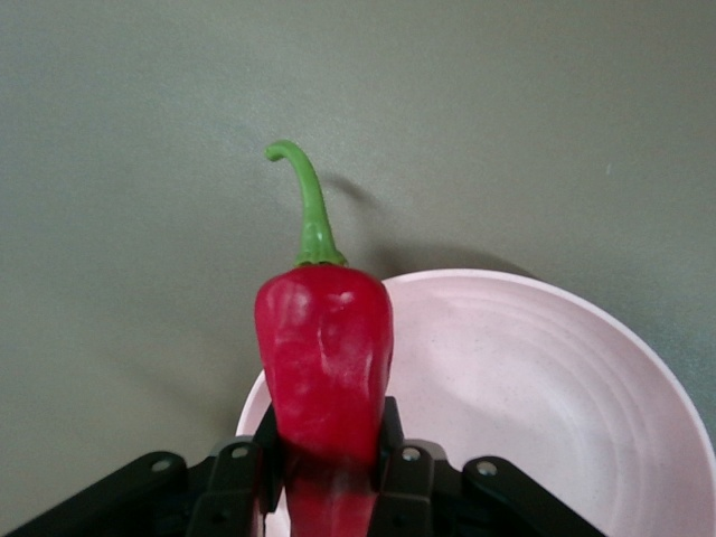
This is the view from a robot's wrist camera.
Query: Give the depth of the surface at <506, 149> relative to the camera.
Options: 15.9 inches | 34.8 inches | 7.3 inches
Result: 7.3 inches
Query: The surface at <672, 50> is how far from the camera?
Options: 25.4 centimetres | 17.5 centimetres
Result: 17.5 centimetres
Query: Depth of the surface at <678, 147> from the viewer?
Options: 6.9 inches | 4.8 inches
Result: 6.9 inches
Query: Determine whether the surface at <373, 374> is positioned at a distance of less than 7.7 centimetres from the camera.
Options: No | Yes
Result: No
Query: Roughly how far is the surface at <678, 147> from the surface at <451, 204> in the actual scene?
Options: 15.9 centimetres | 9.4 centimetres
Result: 9.4 centimetres
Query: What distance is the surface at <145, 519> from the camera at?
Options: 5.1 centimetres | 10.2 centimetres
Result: 10.2 centimetres
